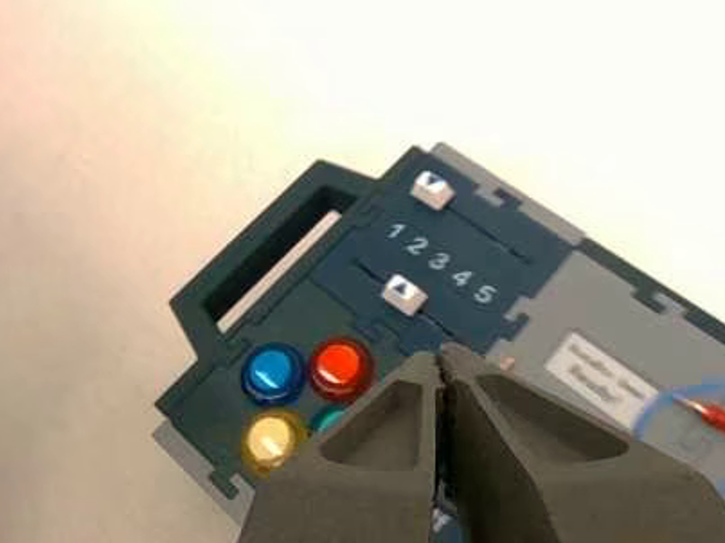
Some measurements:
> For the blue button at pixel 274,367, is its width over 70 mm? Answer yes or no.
No
